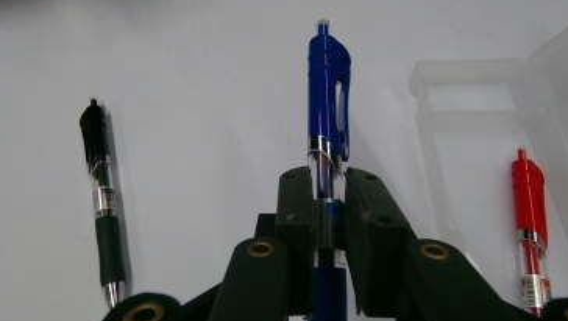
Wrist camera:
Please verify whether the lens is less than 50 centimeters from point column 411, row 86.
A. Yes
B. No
A

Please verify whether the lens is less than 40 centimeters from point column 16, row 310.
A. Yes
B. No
A

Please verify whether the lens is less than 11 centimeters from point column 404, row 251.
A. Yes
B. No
A

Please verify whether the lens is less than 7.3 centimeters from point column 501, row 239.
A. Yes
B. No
B

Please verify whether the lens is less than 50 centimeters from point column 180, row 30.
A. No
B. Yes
B

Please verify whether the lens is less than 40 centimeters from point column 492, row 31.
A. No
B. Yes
B

